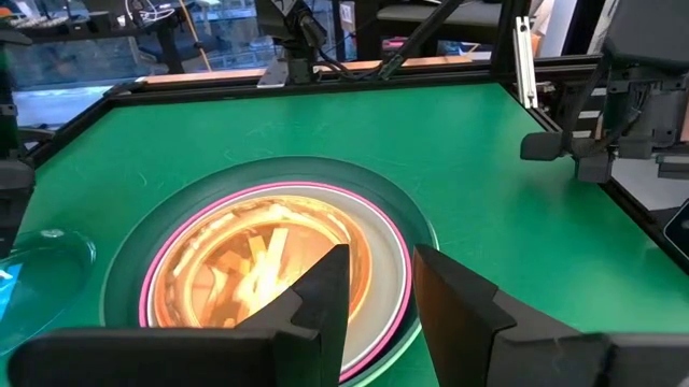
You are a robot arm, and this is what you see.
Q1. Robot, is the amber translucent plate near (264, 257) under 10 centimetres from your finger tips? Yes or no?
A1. No.

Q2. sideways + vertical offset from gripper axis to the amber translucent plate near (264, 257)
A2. Left by 7.9 centimetres / down by 8.8 centimetres.

